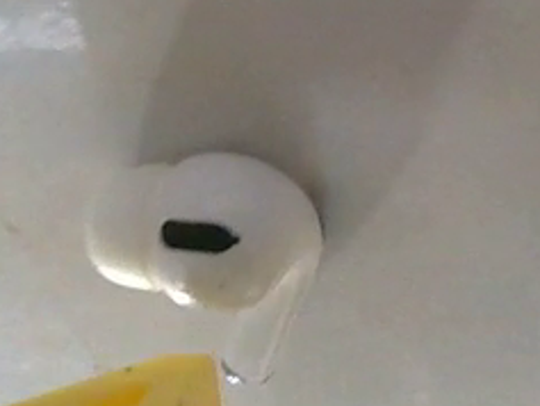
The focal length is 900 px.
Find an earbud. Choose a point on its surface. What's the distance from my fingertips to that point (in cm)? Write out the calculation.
Where the fingertips would meet: at (402, 401), depth ≈ 9.4 cm
Earbud: at (208, 238), depth ≈ 8.7 cm
Forward = object depth - fingertip depth = 8.7 - 9.4 = -0.7 cm
Right of the fingertips ≈ -1.9 cm
Down from the fingertips ≈ -1.8 cm
Total distance = √(forward² + right² + down²) = √((-0.7)² + (-1.9)² + (-1.8)²) = 2.7 cm
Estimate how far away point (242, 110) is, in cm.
8.9
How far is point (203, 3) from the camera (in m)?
0.082
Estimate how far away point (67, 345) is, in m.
0.109
